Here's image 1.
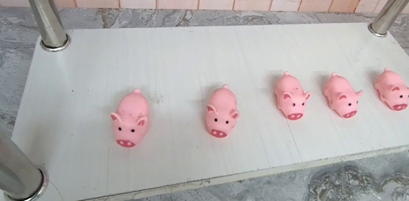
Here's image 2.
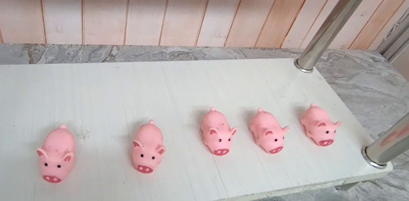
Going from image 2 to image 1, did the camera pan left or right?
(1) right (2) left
(2) left
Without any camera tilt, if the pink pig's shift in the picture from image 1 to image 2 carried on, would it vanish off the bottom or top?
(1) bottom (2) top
(1) bottom
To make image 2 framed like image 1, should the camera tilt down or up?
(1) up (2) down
(2) down
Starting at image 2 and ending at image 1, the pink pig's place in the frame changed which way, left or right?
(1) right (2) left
(1) right
